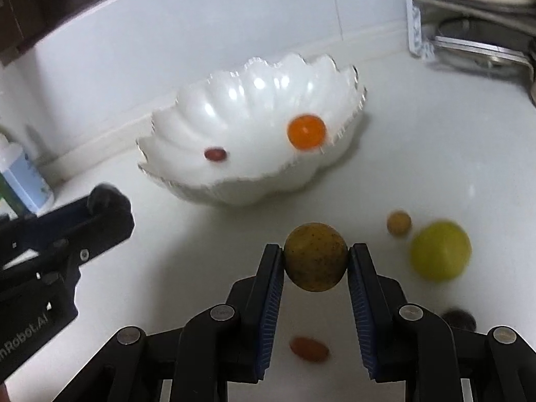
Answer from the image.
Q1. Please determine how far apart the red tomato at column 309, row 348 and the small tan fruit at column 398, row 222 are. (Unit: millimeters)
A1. 129 millimeters.

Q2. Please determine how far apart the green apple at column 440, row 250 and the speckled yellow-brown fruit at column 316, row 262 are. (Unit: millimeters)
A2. 133 millimeters.

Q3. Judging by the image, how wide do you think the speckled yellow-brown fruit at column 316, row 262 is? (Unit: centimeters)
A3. 2.4 centimeters.

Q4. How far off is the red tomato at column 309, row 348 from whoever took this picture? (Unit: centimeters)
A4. 19.6 centimeters.

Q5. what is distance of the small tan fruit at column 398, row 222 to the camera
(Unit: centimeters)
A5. 26.4 centimeters.

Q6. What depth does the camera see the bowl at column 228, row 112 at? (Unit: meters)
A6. 0.462 meters.

